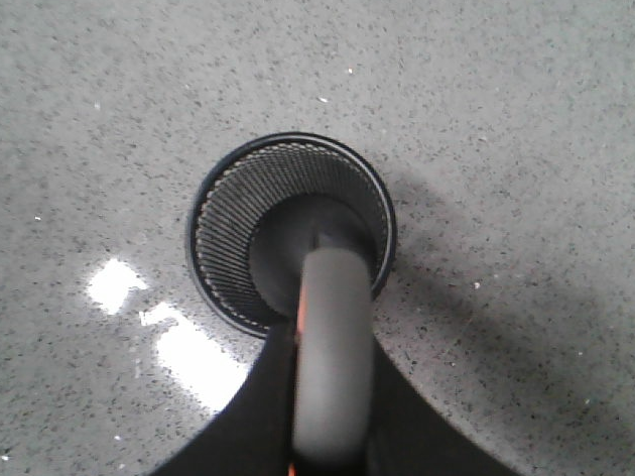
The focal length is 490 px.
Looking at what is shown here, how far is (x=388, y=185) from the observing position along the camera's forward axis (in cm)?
30.5

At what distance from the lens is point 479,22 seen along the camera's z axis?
318mm

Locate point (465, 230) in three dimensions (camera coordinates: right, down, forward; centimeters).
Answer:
(8.9, -0.5, 29.6)

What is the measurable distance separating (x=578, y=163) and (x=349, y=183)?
15.1 centimetres

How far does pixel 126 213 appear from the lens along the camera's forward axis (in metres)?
0.318

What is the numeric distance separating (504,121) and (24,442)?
0.348 meters

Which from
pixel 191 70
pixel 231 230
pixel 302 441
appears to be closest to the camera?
pixel 302 441

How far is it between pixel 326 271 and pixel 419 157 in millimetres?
241

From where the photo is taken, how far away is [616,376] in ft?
0.904

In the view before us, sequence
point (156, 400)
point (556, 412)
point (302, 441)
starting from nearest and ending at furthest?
point (302, 441) → point (556, 412) → point (156, 400)

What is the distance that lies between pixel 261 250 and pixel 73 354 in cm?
13.1

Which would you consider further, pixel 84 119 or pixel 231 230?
pixel 84 119

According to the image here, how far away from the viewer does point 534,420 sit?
0.905ft

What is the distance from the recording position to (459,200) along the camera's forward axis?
30.0 cm

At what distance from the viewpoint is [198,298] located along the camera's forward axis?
304 mm

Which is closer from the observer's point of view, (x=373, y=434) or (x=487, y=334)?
(x=373, y=434)

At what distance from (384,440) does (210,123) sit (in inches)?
11.21

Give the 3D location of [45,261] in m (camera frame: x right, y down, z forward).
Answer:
(-0.172, 0.015, 0.317)

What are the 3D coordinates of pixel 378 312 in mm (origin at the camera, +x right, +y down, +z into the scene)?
(36, 44, 293)

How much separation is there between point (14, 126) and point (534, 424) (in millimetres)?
373

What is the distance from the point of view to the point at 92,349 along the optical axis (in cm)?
30.5

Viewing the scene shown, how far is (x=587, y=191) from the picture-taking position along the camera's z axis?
0.964 ft

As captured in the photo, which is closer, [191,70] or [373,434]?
[373,434]
